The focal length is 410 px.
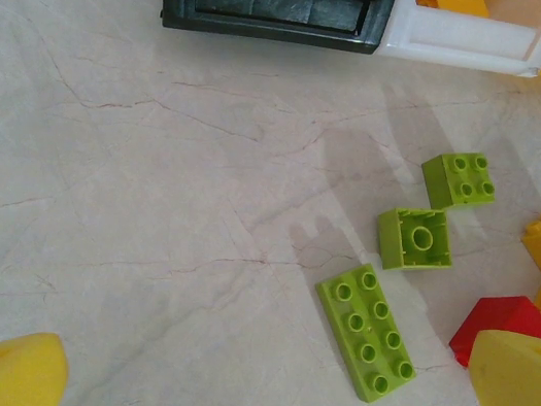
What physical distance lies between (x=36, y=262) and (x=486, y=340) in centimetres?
17.7

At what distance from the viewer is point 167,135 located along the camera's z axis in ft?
0.693

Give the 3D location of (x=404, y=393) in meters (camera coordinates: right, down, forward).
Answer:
(0.071, 0.101, 0.215)

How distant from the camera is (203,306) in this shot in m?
0.196

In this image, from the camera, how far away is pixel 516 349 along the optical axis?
7.8 centimetres

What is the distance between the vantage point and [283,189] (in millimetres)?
224

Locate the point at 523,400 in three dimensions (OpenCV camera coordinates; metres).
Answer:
(0.048, 0.037, 0.077)

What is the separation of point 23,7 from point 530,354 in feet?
0.833

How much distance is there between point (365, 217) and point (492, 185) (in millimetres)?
79

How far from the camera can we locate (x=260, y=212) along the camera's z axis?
216 millimetres

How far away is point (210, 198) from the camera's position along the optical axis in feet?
0.689

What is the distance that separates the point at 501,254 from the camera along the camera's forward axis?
0.258m

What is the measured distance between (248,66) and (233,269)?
0.387ft

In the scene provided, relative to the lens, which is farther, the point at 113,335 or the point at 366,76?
the point at 366,76

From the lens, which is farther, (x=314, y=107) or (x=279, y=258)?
(x=314, y=107)

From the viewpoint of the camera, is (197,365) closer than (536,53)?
Yes

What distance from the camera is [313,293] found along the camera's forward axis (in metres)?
0.214
